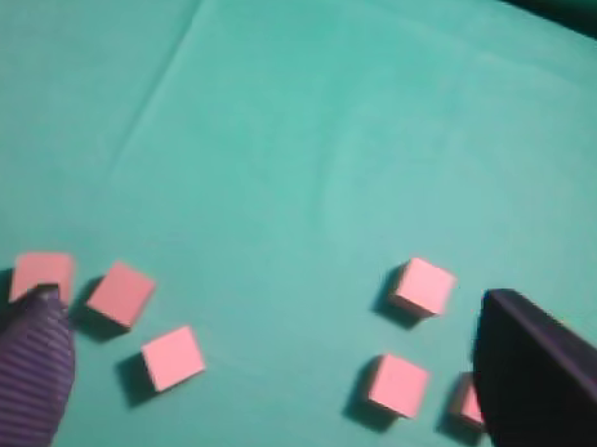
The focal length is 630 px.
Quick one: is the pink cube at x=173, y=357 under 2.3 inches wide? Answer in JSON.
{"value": true}
